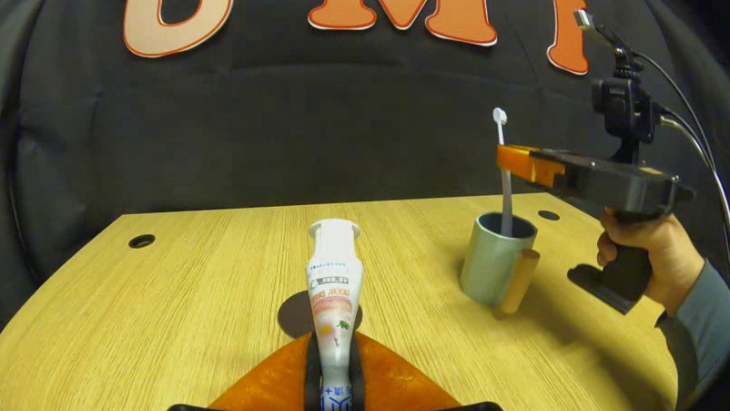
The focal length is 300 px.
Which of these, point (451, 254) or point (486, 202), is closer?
point (451, 254)

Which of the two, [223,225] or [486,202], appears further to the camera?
[486,202]

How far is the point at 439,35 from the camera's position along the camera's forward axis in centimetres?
48.3

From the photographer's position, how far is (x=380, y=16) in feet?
1.464

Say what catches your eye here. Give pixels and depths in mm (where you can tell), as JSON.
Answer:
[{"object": "cup", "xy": [493, 270], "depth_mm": 326}, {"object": "coaster", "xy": [298, 315], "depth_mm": 314}, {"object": "worktop", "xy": [162, 308], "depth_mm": 288}, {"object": "toothpaste", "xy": [334, 287]}]

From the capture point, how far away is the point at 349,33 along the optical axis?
17.96 inches

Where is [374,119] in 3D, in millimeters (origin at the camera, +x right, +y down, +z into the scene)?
(22, -193, 557)

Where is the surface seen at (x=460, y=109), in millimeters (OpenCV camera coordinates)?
(209, -233, 576)

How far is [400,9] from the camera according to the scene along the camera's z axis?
440 millimetres

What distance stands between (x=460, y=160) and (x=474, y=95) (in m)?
0.174

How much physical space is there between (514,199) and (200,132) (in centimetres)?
78.1

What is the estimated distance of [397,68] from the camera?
0.509 metres

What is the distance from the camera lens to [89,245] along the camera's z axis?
0.399 m

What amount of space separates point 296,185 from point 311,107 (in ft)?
0.620

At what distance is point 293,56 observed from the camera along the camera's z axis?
0.461 metres

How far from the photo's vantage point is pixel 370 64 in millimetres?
497

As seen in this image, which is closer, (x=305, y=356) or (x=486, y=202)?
(x=305, y=356)

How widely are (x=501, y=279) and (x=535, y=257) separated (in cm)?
6.9
